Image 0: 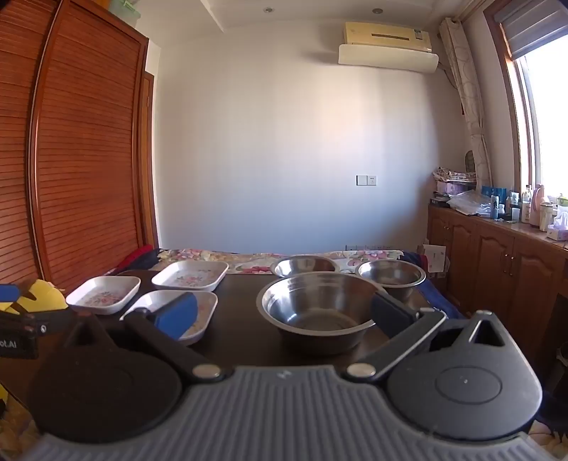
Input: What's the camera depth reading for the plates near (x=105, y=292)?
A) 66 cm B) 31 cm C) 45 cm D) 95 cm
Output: C
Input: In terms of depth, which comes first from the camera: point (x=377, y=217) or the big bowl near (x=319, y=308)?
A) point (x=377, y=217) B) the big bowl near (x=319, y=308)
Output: B
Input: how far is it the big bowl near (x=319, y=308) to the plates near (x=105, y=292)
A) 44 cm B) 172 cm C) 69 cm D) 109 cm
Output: A
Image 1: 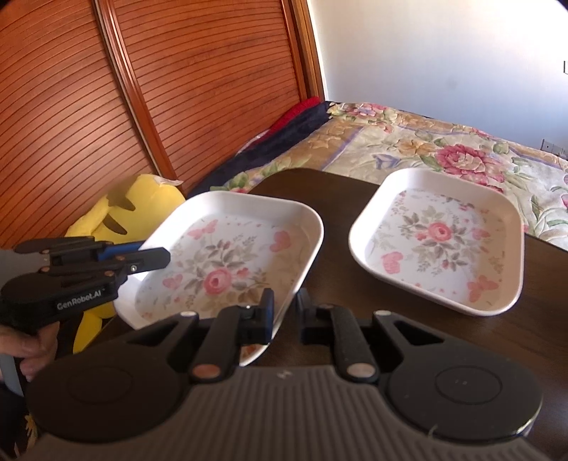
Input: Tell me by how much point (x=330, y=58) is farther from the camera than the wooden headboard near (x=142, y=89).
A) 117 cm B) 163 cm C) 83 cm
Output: A
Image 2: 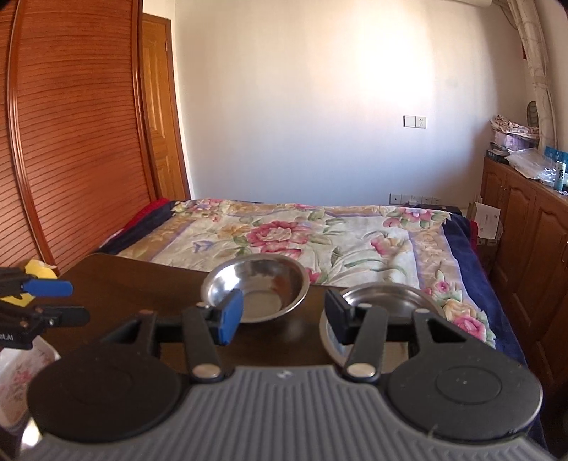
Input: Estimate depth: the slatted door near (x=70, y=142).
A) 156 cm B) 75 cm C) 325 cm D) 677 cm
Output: B
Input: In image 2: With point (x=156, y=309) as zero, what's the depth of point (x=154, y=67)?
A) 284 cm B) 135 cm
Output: B
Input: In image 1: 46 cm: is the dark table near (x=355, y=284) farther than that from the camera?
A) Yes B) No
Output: B
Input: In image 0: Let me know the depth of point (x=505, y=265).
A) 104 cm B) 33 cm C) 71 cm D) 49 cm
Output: A
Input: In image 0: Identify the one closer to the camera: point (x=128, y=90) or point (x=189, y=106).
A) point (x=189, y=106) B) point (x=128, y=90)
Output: B
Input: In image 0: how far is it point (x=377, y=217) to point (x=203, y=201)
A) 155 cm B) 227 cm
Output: A
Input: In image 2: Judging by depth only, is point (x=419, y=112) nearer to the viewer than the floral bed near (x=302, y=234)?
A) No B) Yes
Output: A
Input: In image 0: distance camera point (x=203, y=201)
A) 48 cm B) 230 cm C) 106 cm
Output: B
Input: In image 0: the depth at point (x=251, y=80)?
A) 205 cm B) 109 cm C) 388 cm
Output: A
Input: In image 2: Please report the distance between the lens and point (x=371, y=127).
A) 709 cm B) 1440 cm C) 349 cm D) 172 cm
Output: D
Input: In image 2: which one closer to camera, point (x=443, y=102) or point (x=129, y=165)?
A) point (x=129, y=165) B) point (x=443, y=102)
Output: A
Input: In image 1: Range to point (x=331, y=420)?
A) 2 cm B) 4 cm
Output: B
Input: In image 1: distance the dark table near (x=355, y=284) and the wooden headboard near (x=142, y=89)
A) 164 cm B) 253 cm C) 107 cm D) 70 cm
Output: D
